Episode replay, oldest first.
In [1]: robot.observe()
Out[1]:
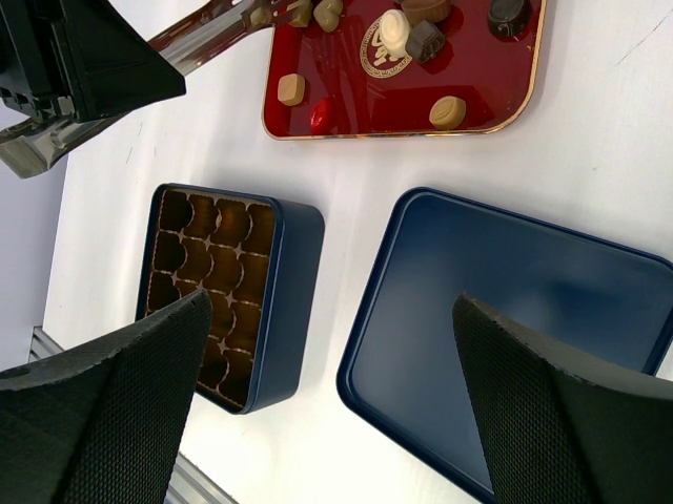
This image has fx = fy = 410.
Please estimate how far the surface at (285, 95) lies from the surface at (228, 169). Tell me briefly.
The distance is about 4.3 in.
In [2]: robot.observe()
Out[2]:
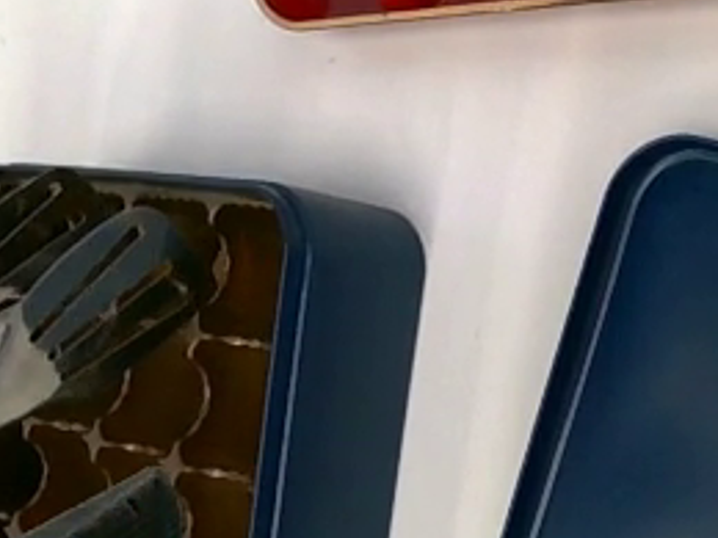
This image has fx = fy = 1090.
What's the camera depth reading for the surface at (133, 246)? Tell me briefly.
Depth: 13.1 in.
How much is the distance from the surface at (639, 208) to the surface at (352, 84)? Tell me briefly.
That's roughly 5.0 in.
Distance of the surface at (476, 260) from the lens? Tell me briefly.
Close to 13.5 in.
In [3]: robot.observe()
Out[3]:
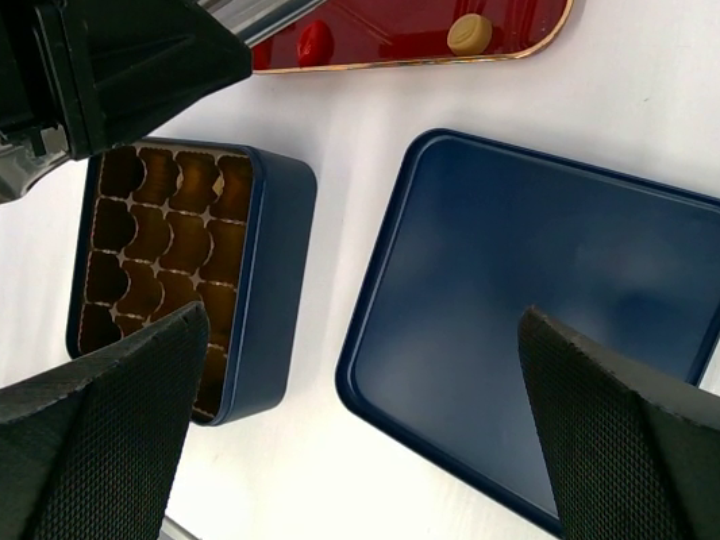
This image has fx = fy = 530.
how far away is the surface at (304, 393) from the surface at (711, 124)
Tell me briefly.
Around 11.3 in, point to point.
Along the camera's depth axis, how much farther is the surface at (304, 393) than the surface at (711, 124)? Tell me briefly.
My estimate is 5.0 in.
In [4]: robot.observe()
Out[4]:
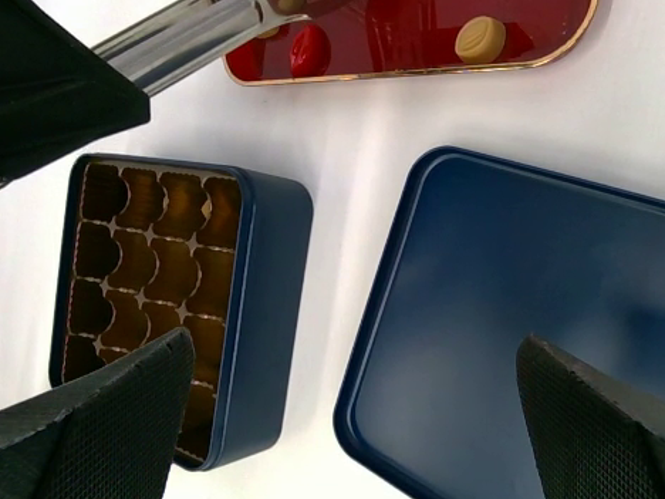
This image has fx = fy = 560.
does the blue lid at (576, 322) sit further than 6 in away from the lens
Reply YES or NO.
YES
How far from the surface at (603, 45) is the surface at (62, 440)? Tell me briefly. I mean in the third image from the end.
The distance is about 9.4 in.
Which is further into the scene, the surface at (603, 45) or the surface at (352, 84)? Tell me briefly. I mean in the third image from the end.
Probably the surface at (352, 84).
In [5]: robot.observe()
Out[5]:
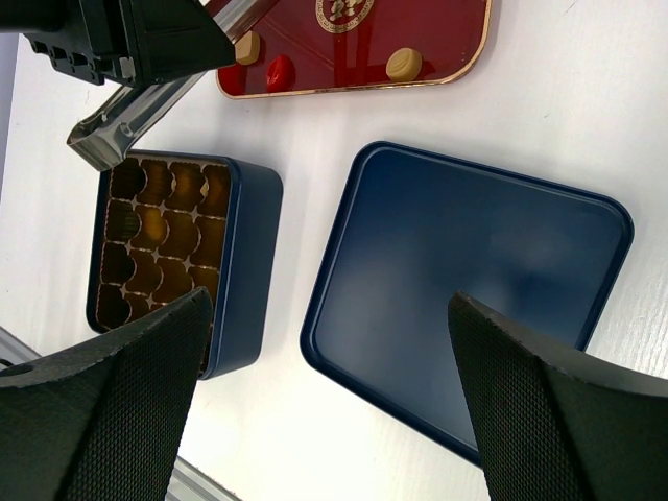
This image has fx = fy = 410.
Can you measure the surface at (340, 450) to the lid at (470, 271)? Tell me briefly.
The distance is about 7.0 in.
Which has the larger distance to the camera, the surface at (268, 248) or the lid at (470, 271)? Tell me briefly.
My answer is the surface at (268, 248).
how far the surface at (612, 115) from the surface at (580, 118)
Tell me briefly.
Straight line: 0.6 in.
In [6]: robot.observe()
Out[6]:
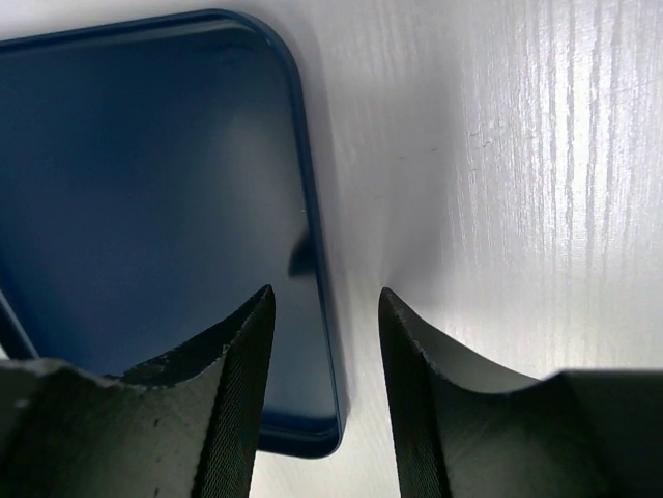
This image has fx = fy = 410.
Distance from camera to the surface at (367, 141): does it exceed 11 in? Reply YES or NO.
NO
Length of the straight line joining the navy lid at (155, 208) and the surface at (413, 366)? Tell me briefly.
Best guess: 4.8 in.
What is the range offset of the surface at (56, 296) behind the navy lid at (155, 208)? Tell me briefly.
The surface at (56, 296) is farther by 1.7 in.
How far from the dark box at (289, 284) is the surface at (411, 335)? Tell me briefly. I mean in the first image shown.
Estimated: 4.2 in.
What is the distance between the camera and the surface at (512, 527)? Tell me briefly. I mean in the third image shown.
About 11.6 in.
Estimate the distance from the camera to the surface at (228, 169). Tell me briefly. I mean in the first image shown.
17.5 in or so.
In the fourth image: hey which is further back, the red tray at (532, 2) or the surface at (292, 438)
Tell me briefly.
The more distant is the surface at (292, 438).
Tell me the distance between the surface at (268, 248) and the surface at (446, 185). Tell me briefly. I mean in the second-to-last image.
Approximately 6.2 in.
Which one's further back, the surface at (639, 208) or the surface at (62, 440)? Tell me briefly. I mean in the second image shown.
The surface at (62, 440), I'd say.
